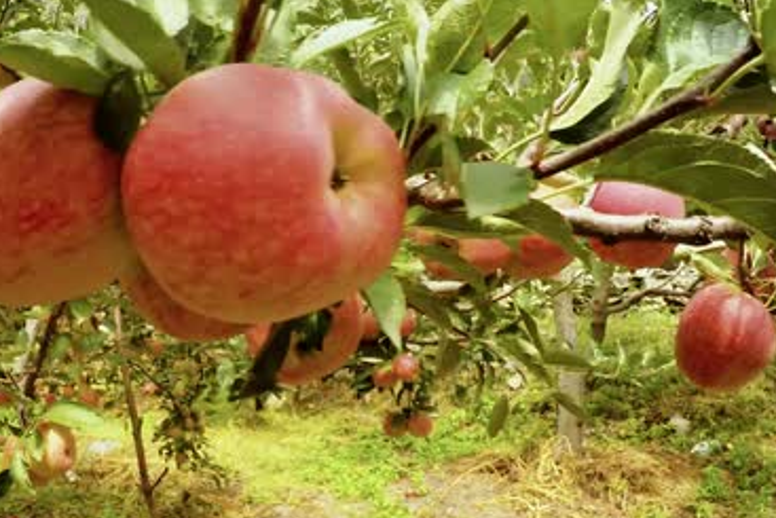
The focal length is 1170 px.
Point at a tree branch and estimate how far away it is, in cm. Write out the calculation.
Position in the image: (650, 119)
Edges: (538, 178), (758, 56)
Apparent size = sqrt((758 - 538)**2 + (178 - 56)**2) = 252 px
True size ~ 8.8 cm
Depth = focal length * true size / apparent size = 1170 * 8.8 / 252 = 40.9 cm
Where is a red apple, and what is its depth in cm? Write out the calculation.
Position in the image: (263, 193)
Edges: (123, 187), (404, 201)
Apparent size = sqrt((404 - 123)**2 + (201 - 187)**2) = 281 px
True size ~ 9.4 cm
Depth = focal length * true size / apparent size = 1170 * 9.4 / 281 = 39.1 cm
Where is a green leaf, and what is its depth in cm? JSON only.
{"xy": [719, 185], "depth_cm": 40.6}
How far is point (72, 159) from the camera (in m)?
0.402
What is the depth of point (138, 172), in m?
0.387
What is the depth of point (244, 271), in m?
0.390
